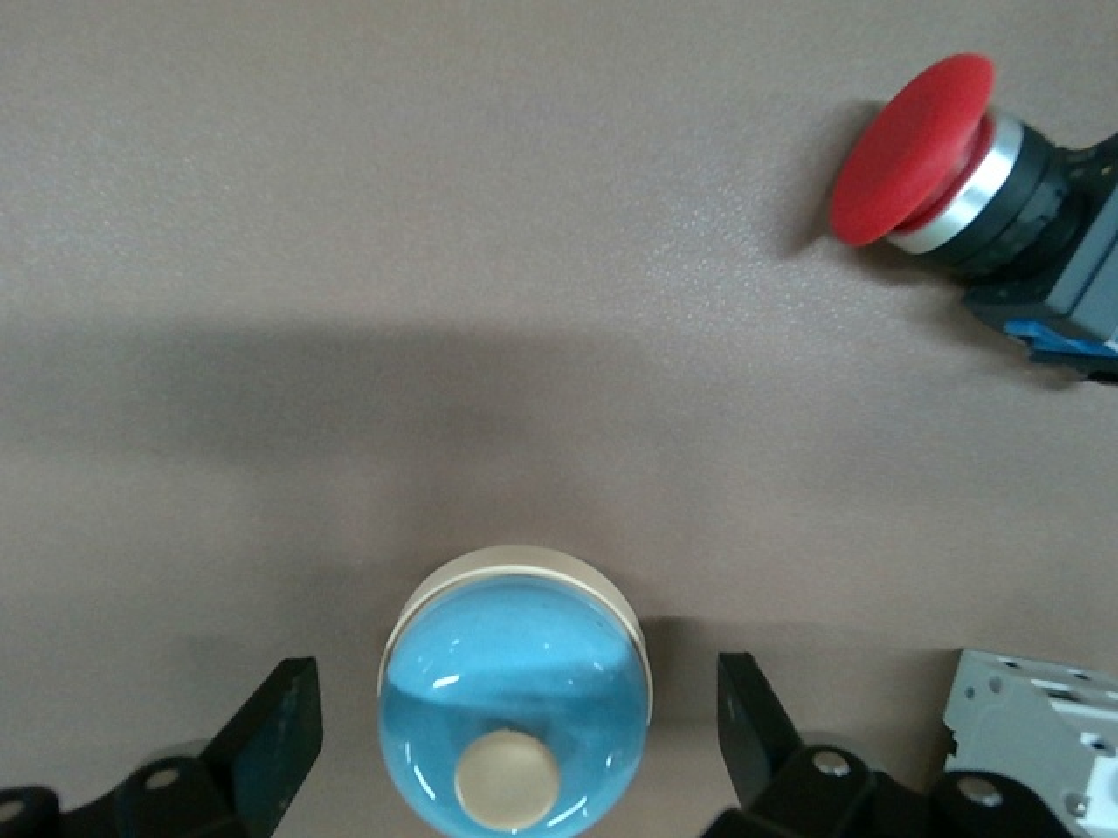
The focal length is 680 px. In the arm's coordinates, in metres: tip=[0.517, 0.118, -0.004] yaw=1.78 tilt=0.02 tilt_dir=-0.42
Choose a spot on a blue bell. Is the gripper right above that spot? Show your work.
Blue bell: pixel (516, 709)
Spot straight below the gripper: (518, 667)
Gap right in the picture ≈ 0.002 m
Gap up in the picture ≈ 0.009 m, ignoring height (the point only appears below the landing spot because of the viewpoint)
Picture right, in the arm's axes = (cos(yaw), sin(yaw)) = (cos(1.78), sin(1.78)) = (-0.208, 0.978)
Picture up, in the arm's axes = (-sin(yaw), cos(yaw)) = (-0.978, -0.208)
Move = gap right × picture right + gap up × picture up = 0.002 × (-0.208, 0.978) + 0.009 × (-0.978, -0.208) = (-0.009, 0.000) m
New position = tip + move = (0.517, 0.118) + (-0.009, 0.000) = (0.508, 0.118) m
Distance to move = √((-0.009)² + 0.000²) = 0.009 m
Lined up (within 0.02 m)? 0.009 < 0.02, so yes
